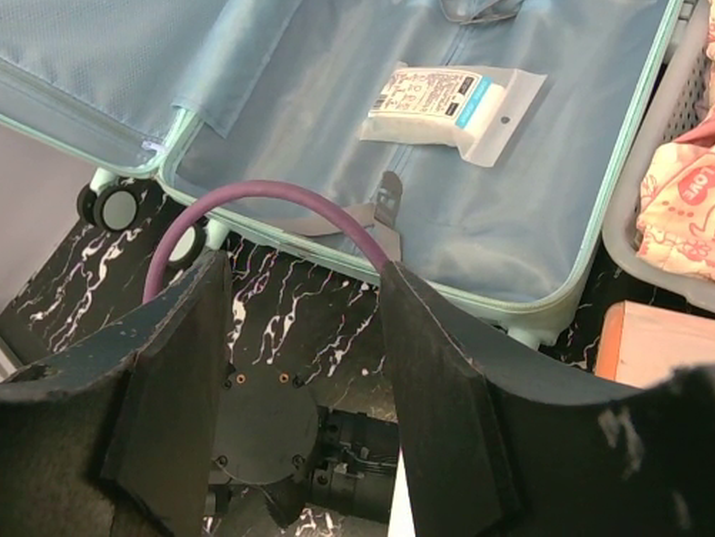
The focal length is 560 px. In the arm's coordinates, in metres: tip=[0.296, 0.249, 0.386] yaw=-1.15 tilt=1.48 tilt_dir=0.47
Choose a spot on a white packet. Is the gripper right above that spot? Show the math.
White packet: pixel (465, 107)
Where the gripper would land: (495, 466)
Gap right in the picture ≈ 0.037 m, after correcting for the viewing angle (in raw pixels, the point is left of the landing spot)
Gap up in the picture ≈ 0.295 m
Picture right, in the arm's axes = (cos(yaw), sin(yaw)) = (cos(-1.15), sin(-1.15)) = (0.408, -0.913)
Picture up, in the arm's axes = (-sin(yaw), cos(yaw)) = (0.913, 0.408)
Move = gap right × picture right + gap up × picture up = 0.037 × (0.408, -0.913) + 0.295 × (0.913, 0.408) = (0.284, 0.087) m
New position = tip + move = (0.296, 0.249) + (0.284, 0.087) = (0.580, 0.336) m
Length of the move = √(0.284² + 0.087²) = 0.297 m
Lined up (within 0.02 m)? 0.297 ≥ 0.02, so no
